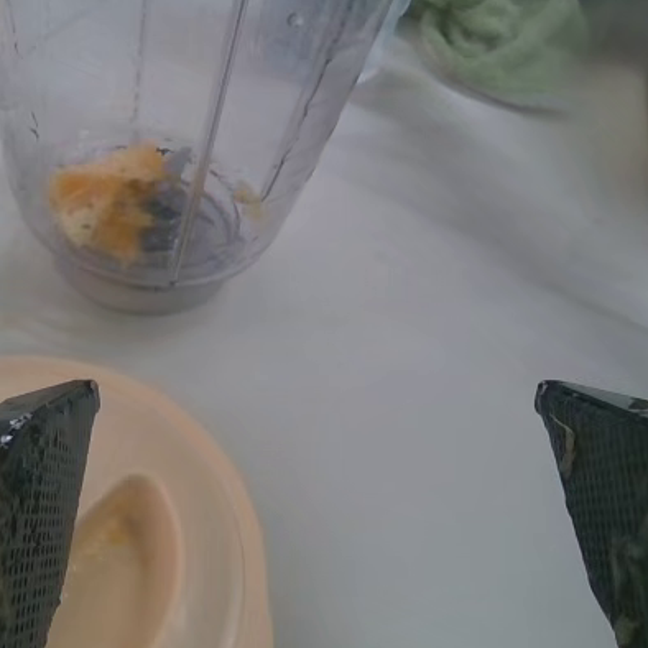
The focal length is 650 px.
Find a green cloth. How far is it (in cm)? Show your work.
Pixel: (502, 37)
Edge pixels: (418, 18), (575, 53)
Size in pixels = √((575 − 418)² + (53 − 18)²) = 161 px
Actual size ≈ 11.9 cm
Depth = focal length × actual size / size in pixels = 650 × 11.9 / 161 = 48.0 cm
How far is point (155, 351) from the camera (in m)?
0.232
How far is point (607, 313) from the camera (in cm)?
32.5
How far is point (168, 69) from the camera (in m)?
0.157
